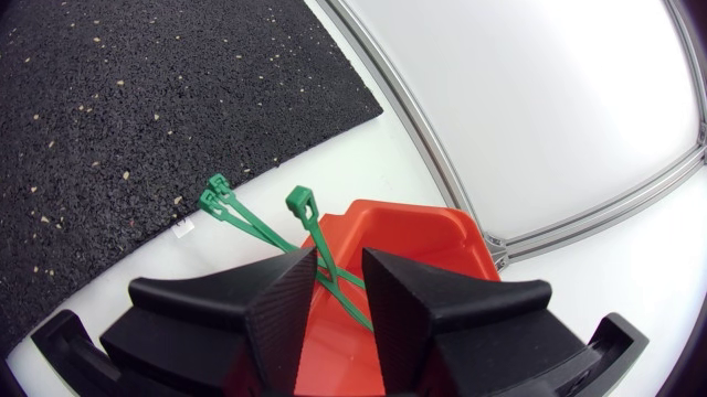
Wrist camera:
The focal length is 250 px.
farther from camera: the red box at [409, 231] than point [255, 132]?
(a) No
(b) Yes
a
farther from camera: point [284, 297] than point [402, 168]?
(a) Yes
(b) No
b
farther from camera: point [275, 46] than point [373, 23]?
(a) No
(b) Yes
a
